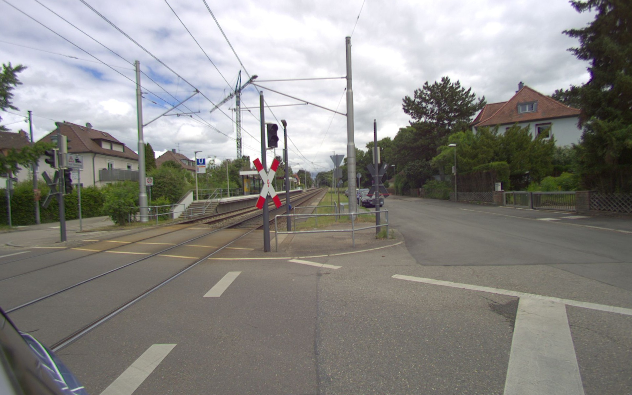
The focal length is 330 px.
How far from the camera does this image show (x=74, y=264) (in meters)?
7.59

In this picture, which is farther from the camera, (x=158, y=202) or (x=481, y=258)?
(x=158, y=202)

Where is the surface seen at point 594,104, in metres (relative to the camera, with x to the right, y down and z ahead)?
(10.95, -3.47, 12.71)

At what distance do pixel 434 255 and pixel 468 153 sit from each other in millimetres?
23042

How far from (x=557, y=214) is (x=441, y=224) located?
6.31 metres

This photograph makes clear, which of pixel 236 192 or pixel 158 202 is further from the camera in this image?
pixel 236 192

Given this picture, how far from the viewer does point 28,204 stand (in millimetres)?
24291

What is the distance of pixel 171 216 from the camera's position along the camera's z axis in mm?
23223

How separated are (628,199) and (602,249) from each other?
807cm

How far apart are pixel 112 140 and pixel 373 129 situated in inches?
1925

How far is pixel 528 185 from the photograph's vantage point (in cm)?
2786

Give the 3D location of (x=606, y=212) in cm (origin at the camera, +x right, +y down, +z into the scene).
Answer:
(1225, 64, 1363)

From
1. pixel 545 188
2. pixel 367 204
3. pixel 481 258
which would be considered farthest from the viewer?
pixel 367 204

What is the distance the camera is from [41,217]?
83.4ft

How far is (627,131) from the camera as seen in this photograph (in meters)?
11.6

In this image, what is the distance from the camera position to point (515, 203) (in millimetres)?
21915

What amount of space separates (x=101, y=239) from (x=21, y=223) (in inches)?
704

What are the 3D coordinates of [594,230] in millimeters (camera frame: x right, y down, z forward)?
(9197, 1086, 10643)

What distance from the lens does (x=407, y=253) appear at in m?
7.97

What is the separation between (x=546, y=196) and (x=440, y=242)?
475 inches

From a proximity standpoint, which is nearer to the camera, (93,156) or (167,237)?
(167,237)

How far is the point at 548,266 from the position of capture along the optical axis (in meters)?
6.19

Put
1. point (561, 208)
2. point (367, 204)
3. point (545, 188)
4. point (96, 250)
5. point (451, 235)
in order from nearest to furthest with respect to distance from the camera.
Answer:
point (96, 250), point (451, 235), point (561, 208), point (545, 188), point (367, 204)
